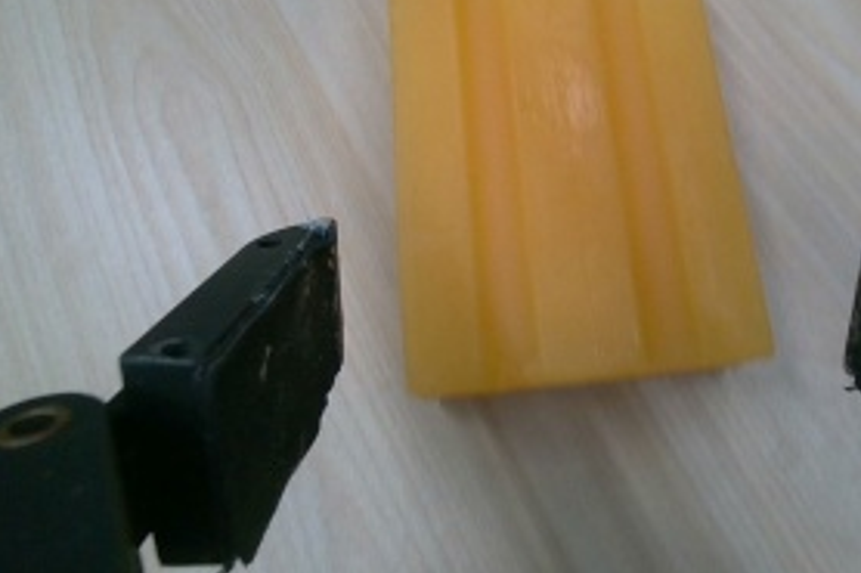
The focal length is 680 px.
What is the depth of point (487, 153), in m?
0.140
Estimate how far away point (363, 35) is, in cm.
18.0
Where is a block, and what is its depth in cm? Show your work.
Position in the image: (571, 147)
Opposite edges: (393, 164), (729, 133)
Apparent size = sqrt((729 - 393)^2 + (164 - 133)^2) = 337 px
Real size: about 7.1 cm
Distance from the camera = focal length * real size / apparent size = 680 * 7.1 / 337 = 14.3 cm
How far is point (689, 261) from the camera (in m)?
0.135
